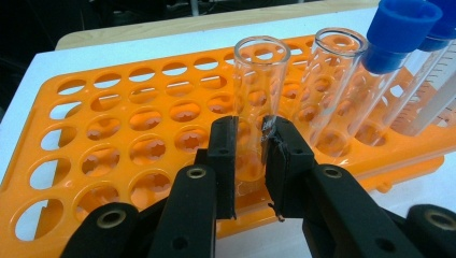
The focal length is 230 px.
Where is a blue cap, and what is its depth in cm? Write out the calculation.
Location: (405, 18)
Edge pixels: (374, 17), (415, 48)
Span in pixels = sqrt((415 - 374)^2 + (48 - 17)^2) = 51 px
Real span: about 1.5 cm
Depth = focal length * real span / span in pixels = 230 * 1.5 / 51 = 6.8 cm
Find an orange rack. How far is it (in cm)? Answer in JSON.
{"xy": [117, 127], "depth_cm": 13.3}
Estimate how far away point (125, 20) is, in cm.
169.3
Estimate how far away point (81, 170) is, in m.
0.11
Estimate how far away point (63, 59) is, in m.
0.26
